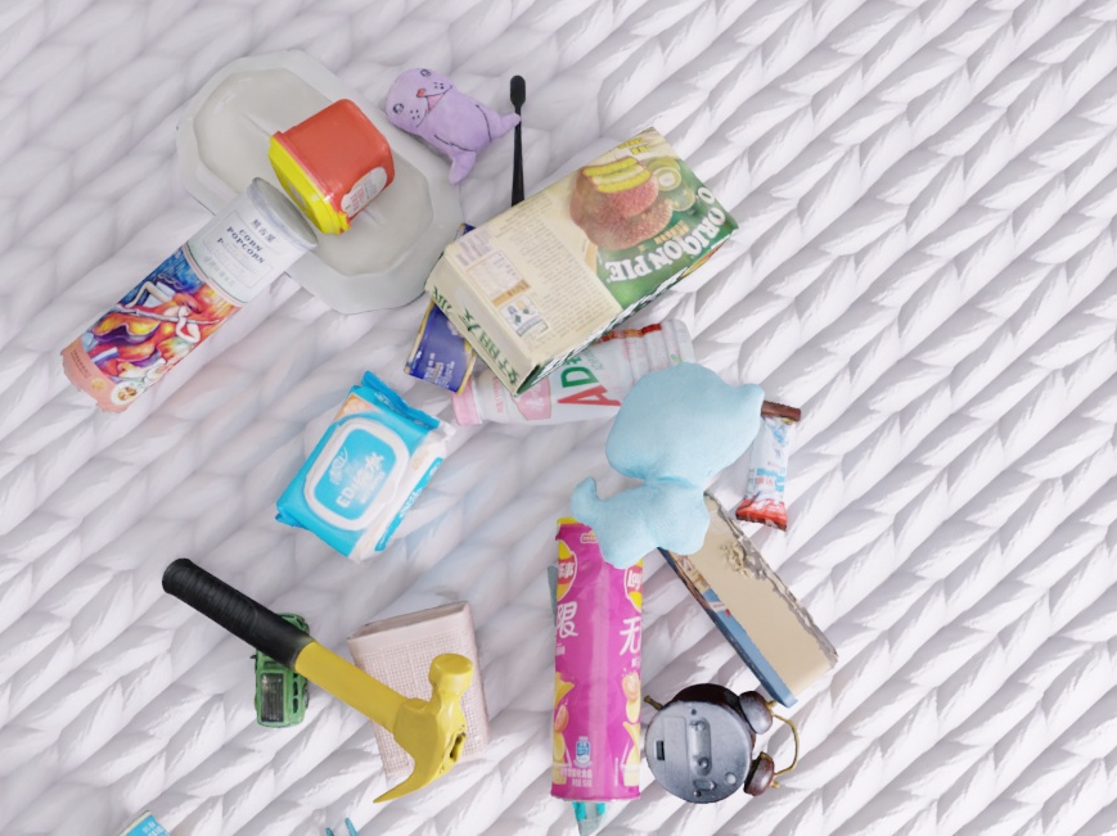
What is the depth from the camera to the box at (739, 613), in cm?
91.9
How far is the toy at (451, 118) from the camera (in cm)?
99.3
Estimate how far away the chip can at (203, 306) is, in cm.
94.2
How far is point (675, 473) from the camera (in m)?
0.863
